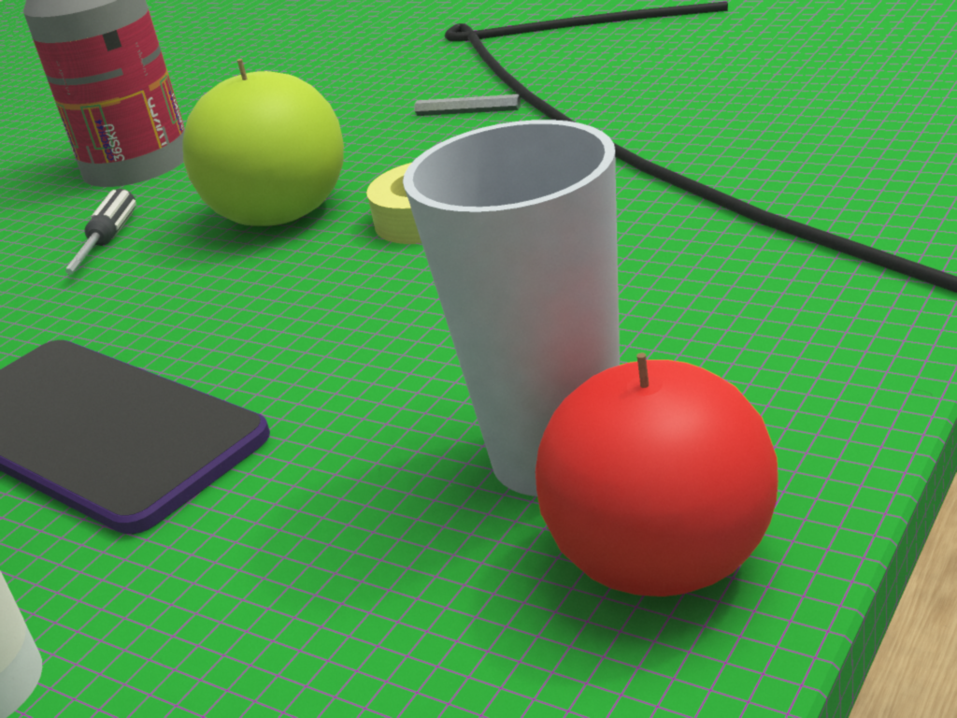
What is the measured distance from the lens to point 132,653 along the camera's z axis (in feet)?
1.304

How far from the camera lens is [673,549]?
0.345 meters

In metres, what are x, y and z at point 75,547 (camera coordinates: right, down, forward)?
(-0.142, 0.066, 0.449)

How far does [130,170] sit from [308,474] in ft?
1.105

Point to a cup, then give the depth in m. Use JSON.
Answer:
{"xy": [522, 271], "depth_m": 0.374}

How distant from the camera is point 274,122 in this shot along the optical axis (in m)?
0.605

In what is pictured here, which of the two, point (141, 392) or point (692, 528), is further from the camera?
point (141, 392)

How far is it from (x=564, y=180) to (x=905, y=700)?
1.063 metres

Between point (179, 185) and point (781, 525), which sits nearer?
point (781, 525)

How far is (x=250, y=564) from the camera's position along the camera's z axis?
42.5cm

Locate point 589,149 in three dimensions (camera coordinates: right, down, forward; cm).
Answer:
(3.5, -6.6, 40.2)

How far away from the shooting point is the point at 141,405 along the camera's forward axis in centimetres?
50.7

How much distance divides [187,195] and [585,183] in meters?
0.392

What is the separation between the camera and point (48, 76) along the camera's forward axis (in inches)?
28.09

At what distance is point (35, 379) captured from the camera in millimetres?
540

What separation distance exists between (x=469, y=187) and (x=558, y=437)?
0.101m

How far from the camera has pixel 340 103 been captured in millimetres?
792

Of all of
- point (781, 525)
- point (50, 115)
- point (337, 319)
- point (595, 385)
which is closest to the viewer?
point (595, 385)
